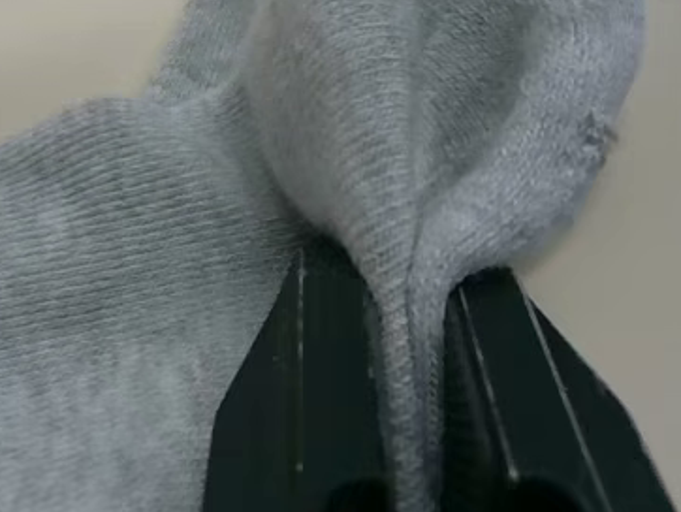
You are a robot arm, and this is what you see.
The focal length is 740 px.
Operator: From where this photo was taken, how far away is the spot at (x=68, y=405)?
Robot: About 8.3 cm.
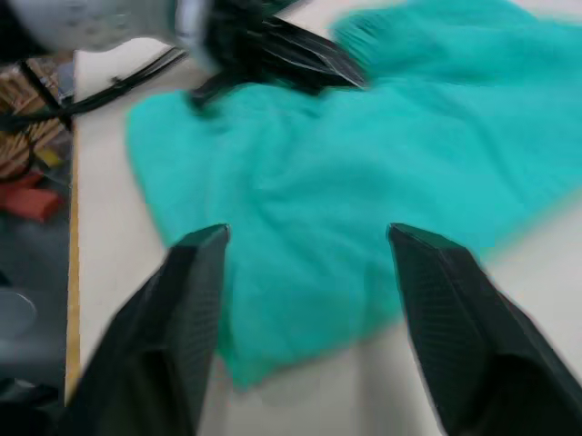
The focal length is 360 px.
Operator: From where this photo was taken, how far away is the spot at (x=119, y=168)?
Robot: About 21.0 cm.
